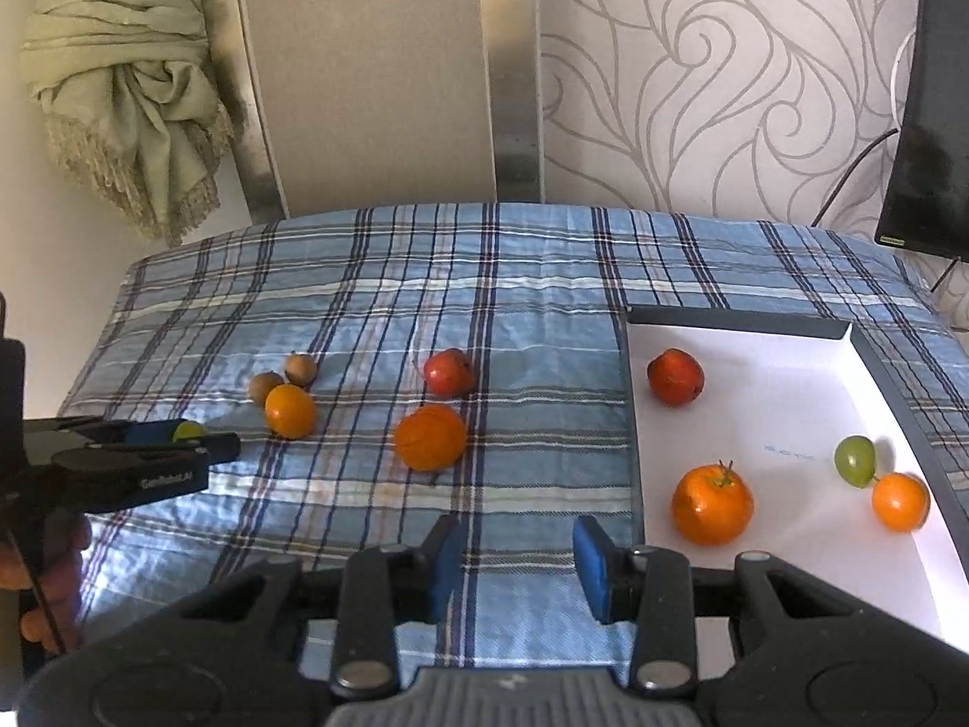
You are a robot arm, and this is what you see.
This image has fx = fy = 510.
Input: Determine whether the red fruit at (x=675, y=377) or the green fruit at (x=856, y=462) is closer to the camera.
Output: the green fruit
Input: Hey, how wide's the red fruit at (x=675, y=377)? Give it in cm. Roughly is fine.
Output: approx. 3 cm
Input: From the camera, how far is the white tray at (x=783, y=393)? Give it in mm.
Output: approx. 305 mm
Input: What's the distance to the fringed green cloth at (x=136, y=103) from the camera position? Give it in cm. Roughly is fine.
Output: approx. 38 cm
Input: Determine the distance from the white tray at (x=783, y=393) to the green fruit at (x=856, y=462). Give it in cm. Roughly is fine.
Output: approx. 8 cm
